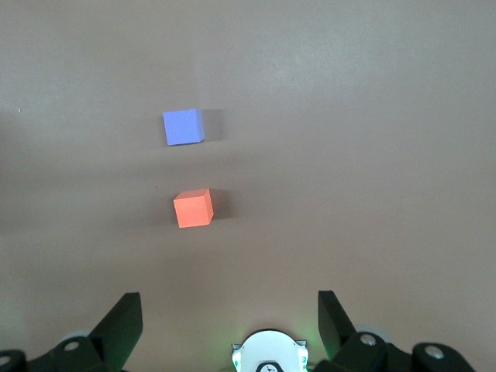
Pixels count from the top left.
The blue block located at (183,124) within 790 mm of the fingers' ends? yes
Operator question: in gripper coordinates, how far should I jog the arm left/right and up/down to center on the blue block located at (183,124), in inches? left 4.2; up 5.1
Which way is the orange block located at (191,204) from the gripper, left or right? left
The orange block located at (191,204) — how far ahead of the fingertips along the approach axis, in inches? 16.9
